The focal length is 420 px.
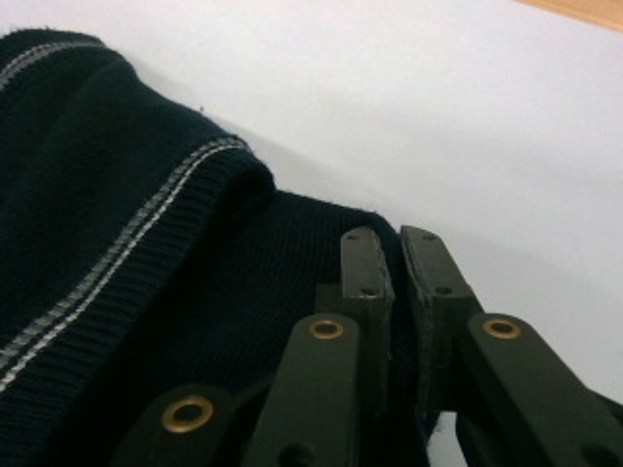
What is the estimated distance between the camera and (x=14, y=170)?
0.470 ft

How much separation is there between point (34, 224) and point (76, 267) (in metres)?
0.02

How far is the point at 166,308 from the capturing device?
11.0 centimetres

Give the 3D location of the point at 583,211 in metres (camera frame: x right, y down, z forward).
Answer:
(0.106, -0.009, 0.156)

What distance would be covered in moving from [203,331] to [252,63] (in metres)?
0.14

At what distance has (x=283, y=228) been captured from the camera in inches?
5.17

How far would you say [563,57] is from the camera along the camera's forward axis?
19.8 centimetres

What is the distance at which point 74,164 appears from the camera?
0.12 meters

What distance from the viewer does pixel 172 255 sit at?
3.91 inches

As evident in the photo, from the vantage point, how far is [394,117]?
18.3cm

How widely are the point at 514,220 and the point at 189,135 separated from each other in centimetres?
11.9

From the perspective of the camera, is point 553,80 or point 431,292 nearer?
point 431,292

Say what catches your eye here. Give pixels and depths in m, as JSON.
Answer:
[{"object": "dark fabric", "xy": [133, 242], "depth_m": 0.099}]

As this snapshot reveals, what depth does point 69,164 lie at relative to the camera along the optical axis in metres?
0.12

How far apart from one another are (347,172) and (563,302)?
9.3 centimetres

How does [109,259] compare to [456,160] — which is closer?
[109,259]

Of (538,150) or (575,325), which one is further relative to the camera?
(538,150)

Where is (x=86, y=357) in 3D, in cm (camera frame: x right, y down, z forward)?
(-4.6, 2.6, 9.2)
